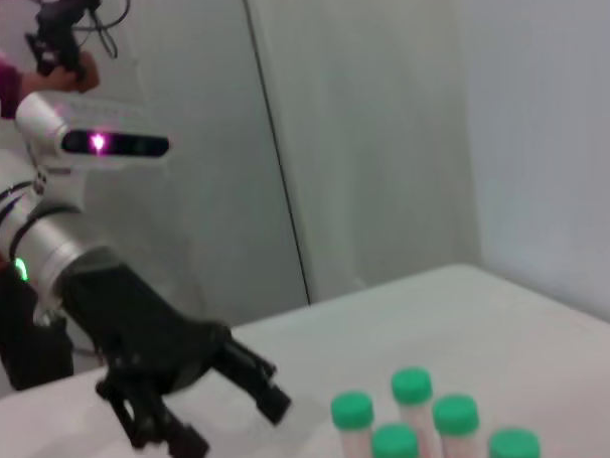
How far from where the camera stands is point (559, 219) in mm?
629

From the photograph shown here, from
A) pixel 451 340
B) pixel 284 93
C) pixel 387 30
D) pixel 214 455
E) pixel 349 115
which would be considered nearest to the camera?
pixel 214 455

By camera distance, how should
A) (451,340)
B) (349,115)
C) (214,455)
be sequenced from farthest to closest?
(349,115) → (451,340) → (214,455)

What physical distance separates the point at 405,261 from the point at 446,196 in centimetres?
26.9

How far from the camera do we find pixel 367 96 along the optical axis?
1.303 metres

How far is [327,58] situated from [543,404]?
110.3 centimetres

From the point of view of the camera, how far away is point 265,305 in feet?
6.886

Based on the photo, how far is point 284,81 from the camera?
5.669 ft

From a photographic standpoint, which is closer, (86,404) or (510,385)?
(510,385)

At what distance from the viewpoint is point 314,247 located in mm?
1908

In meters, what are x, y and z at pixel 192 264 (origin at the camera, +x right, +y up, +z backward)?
(-0.364, -0.114, -1.986)

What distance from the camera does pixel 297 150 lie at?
180.0cm

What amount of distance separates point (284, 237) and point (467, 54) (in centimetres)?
139.6

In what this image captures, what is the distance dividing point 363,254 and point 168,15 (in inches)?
34.69

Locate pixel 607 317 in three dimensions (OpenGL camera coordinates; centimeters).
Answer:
(30.0, -8.8, -60.3)

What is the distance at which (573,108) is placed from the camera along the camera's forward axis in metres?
0.569

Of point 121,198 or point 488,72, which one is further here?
point 121,198

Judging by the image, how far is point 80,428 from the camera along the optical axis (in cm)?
57.9

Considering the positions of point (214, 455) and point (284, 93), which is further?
point (284, 93)

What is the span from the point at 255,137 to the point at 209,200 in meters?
0.247

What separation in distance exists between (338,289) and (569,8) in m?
1.344

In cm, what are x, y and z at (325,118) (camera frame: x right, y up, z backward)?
(5.2, 28.1, -154.3)

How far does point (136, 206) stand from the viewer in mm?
1887
